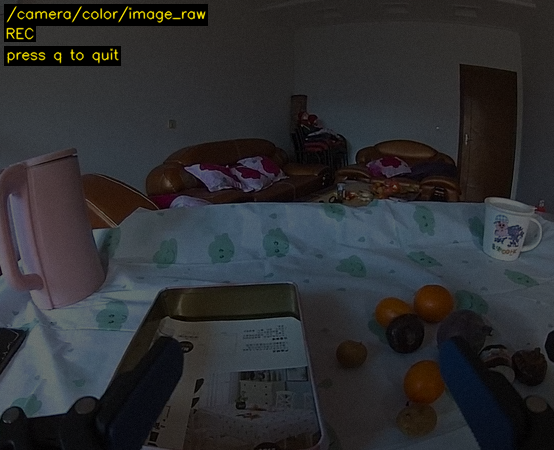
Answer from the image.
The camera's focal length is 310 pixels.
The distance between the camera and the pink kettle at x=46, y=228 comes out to 0.34 metres.
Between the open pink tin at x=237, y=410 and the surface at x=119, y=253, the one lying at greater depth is the surface at x=119, y=253.
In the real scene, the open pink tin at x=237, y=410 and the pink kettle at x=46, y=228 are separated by 0.35 metres, point to point.
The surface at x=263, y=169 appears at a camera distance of 3.26 metres.
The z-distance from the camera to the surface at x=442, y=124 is 3.78 metres.
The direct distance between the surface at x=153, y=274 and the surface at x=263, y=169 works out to 2.90 metres.
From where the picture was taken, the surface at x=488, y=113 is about 3.41 metres away.
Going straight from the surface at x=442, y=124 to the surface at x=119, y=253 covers 4.45 metres.
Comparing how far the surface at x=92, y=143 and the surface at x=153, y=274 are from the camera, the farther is the surface at x=92, y=143.
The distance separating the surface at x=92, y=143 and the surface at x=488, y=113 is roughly 4.73 metres.
